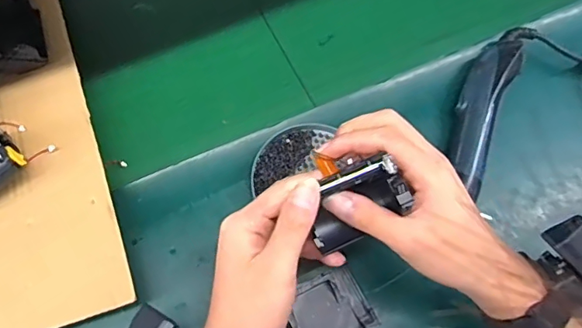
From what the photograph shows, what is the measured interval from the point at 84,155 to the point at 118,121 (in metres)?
0.083

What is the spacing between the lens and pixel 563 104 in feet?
1.779

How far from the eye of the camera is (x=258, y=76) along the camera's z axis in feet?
1.727

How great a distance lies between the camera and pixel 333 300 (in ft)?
1.433

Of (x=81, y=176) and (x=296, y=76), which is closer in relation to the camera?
(x=81, y=176)

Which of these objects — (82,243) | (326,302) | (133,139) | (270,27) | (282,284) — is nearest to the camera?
(282,284)

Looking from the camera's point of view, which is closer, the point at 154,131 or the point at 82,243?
the point at 82,243

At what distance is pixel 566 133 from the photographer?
529 mm

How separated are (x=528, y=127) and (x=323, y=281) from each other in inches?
10.35

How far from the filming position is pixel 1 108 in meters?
0.427

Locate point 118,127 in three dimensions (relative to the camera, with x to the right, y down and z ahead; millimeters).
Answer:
(-178, -37, 486)

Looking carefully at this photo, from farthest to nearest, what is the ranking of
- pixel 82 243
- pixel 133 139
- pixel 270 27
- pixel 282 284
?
1. pixel 270 27
2. pixel 133 139
3. pixel 82 243
4. pixel 282 284

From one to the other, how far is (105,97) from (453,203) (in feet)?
1.149

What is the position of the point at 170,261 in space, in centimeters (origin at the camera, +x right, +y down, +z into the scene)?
(-11.1, 8.9, 43.5)

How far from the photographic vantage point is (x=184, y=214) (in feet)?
1.484

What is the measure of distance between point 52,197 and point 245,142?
0.185 m

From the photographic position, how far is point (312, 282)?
429 millimetres

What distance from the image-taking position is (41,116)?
427 mm

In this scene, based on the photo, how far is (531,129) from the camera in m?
0.518

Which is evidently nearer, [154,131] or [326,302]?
[326,302]

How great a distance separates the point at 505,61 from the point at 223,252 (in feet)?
1.127

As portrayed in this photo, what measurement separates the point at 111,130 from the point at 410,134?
0.293 meters

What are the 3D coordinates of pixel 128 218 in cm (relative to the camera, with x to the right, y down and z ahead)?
(-15.3, 5.1, 44.2)
